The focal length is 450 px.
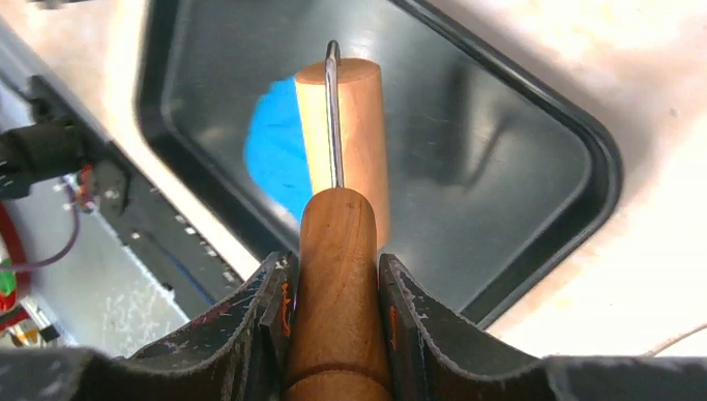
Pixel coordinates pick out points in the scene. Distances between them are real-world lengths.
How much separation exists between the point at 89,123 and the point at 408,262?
1.355 ft

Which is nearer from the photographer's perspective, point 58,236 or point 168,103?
point 168,103

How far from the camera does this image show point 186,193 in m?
0.443

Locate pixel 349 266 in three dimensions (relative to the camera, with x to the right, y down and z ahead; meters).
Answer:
(-0.001, 0.019, 0.131)

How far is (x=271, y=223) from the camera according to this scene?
1.261 feet

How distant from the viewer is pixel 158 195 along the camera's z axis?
47.0 cm

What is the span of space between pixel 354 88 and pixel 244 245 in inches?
9.41

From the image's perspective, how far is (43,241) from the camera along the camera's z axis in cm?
70.0

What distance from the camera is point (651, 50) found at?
0.200 metres

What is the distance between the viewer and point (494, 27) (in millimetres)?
234

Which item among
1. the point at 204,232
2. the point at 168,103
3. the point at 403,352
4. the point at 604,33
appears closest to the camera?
the point at 403,352

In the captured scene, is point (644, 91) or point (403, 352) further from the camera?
point (644, 91)

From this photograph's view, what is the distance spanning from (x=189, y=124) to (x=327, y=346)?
345 millimetres

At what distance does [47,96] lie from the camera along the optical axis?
52.6 centimetres

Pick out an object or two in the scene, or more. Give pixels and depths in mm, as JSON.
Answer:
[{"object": "roller", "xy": [340, 291], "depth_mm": 122}]

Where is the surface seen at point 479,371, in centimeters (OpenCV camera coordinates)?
(1.7, 2.3, 6.0)

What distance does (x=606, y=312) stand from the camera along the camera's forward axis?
0.818 ft

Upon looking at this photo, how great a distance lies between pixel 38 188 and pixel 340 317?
0.698 m
